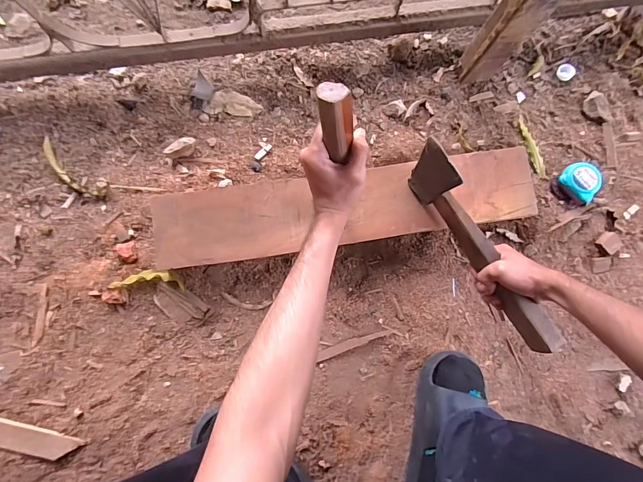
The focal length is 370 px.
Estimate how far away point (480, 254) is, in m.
0.52
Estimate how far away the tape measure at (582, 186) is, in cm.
67.3
